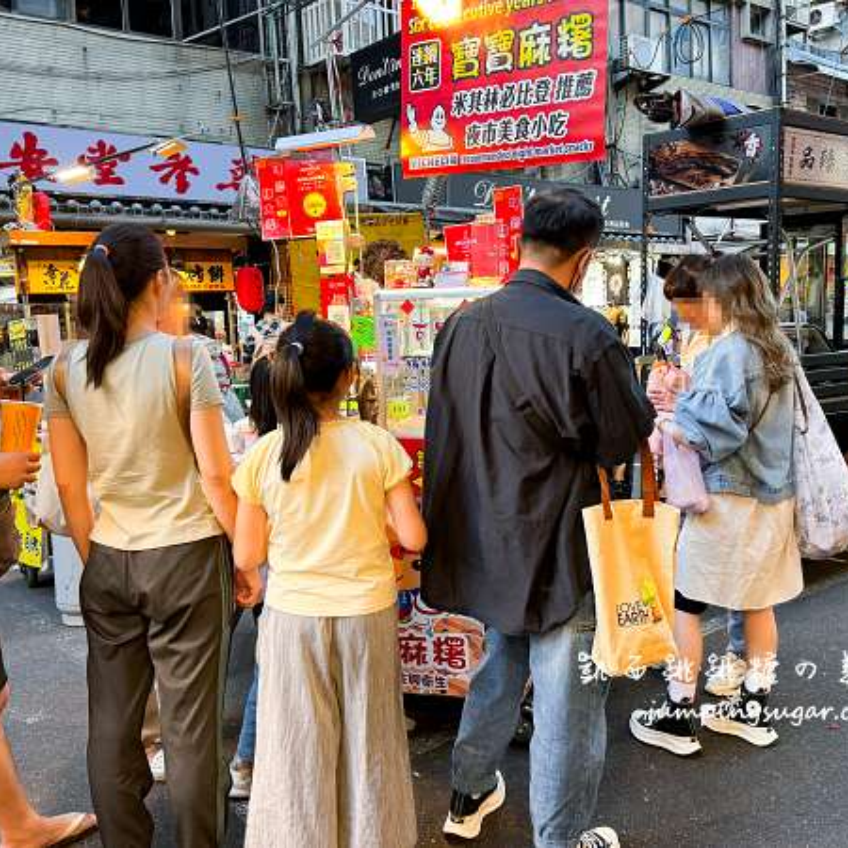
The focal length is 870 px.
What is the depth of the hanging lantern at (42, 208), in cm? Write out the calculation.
Opposite edges: (41, 191), (43, 230)
Real span ≈ 35.1 cm
Span in the image = √((43 − 41)² + (230 − 191)²) = 39 px
Distance from the camera = focal length × real span / span in the image = 870 × 35.1 / 39 = 783.0 cm
